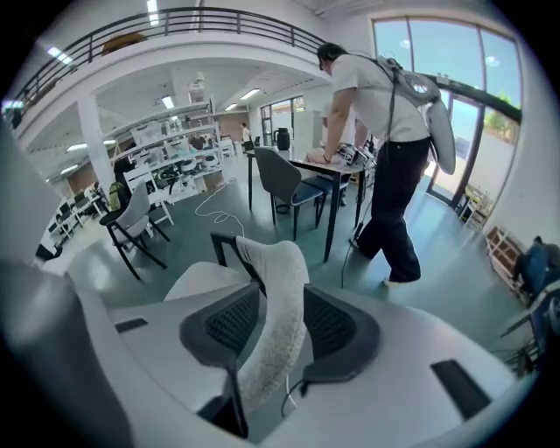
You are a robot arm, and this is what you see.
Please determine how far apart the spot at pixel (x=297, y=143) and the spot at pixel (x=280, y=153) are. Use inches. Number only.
159.8
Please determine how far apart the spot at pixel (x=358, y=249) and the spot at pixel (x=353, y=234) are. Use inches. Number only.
8.7
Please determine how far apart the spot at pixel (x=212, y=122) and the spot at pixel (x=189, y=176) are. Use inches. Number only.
41.7
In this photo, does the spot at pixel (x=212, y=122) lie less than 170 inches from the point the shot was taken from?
Yes.
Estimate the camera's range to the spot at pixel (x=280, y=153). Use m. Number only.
1.112
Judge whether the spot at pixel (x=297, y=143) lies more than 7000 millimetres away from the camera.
No.
